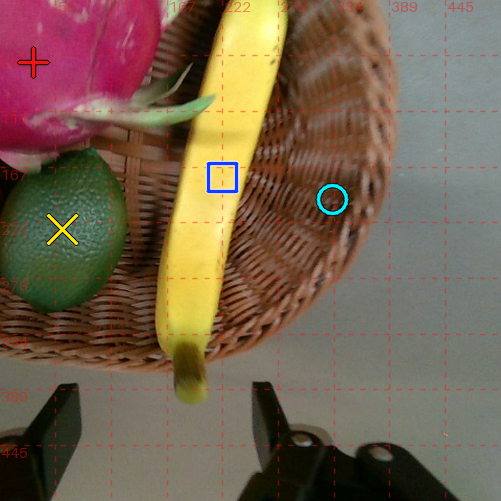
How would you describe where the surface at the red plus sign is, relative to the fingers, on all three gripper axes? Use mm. left 43 millimetres, then up 127 millimetres, then back 13 millimetres
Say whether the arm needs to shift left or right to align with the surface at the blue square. right
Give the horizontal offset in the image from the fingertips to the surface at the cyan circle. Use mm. right 85 millimetres
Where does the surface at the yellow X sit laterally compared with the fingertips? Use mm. left 52 millimetres
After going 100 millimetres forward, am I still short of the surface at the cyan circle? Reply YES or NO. NO
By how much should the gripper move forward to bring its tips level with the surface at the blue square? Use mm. 45 millimetres
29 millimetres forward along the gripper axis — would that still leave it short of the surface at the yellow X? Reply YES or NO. YES
